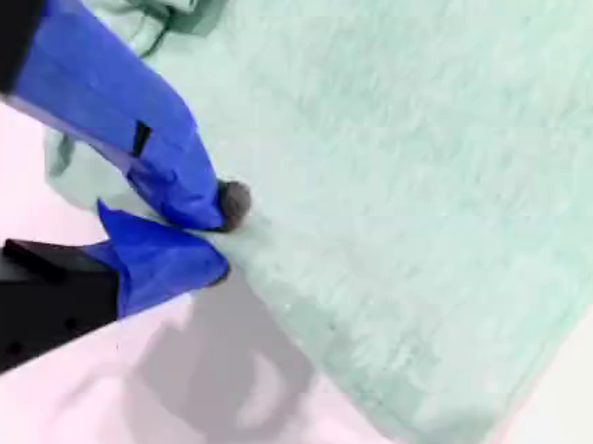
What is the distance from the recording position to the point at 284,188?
151mm

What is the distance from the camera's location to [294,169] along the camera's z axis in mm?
151

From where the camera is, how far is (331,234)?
14.3 centimetres

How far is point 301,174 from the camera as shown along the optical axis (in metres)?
0.150

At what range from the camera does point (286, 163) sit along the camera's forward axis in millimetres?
153

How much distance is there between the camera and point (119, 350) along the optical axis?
18.5 centimetres

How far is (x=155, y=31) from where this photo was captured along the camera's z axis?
0.178m

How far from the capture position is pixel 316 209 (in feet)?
0.479
